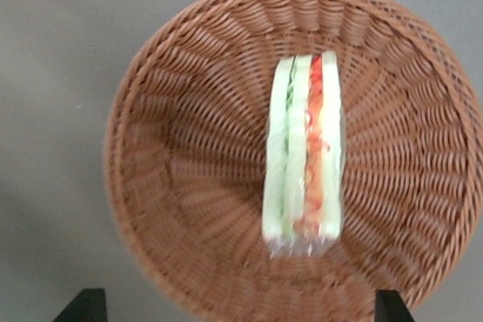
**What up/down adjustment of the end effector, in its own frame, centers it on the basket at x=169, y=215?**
41 mm down

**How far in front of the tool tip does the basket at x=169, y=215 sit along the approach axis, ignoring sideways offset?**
224 mm

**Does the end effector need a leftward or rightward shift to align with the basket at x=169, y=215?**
left

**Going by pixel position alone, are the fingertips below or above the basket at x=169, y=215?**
below

